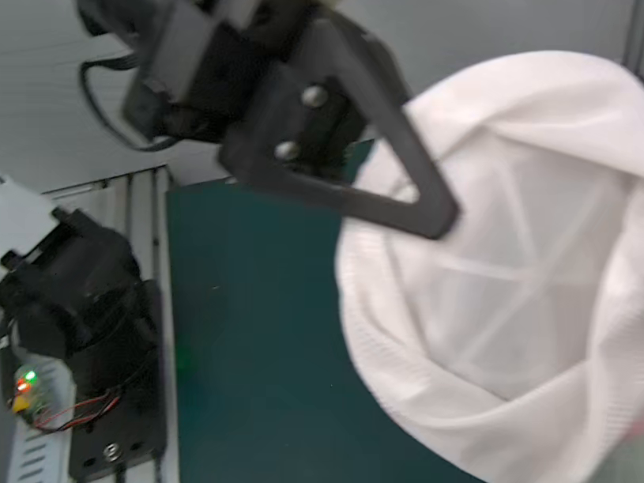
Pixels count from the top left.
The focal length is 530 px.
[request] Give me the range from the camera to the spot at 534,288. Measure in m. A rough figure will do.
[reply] 0.19 m
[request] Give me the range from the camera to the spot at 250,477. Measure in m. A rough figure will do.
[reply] 0.45 m
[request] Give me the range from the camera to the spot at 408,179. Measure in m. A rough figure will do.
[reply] 0.19 m
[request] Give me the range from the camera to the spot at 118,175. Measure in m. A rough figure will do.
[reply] 0.80 m
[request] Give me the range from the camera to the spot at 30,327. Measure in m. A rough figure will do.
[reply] 0.46 m
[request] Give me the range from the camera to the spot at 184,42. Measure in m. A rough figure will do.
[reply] 0.20 m
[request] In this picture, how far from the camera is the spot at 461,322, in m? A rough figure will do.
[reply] 0.20 m
